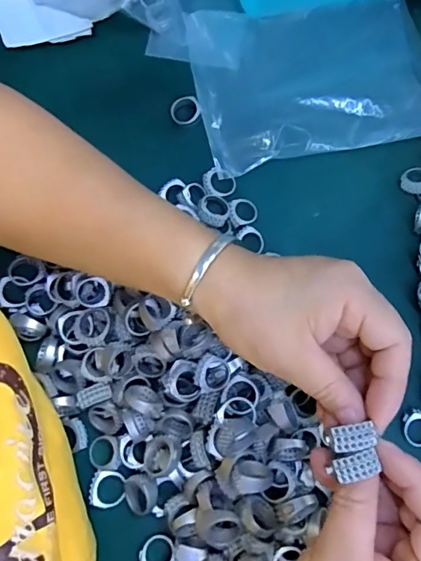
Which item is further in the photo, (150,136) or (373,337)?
(150,136)

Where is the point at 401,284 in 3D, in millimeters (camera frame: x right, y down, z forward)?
(149, 2, 366)

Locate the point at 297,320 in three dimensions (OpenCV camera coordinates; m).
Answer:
(0.042, 0.018, 0.227)

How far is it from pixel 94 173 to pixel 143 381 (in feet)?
0.46

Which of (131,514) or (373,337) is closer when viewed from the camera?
(373,337)

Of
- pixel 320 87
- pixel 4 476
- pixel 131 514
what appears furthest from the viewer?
pixel 320 87

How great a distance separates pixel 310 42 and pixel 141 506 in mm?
371

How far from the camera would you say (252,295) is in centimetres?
23.1

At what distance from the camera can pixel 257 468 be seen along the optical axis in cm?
29.5

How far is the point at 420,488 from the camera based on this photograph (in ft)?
0.71

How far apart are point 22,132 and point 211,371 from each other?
17.9 centimetres

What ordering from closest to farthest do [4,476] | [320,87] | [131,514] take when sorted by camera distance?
[4,476], [131,514], [320,87]

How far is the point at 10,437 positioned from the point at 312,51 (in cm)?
35.1

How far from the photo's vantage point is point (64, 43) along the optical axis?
1.343ft

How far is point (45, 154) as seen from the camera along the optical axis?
0.26 m

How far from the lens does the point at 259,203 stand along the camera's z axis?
0.37 m

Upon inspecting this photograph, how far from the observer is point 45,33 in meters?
0.40

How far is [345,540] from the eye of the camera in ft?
0.72

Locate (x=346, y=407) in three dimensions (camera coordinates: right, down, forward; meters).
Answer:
(0.067, 0.061, 0.234)

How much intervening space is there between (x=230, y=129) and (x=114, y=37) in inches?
5.31

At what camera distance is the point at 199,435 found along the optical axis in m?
0.31

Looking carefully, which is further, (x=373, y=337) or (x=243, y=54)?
(x=243, y=54)

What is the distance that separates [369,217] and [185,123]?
0.546ft
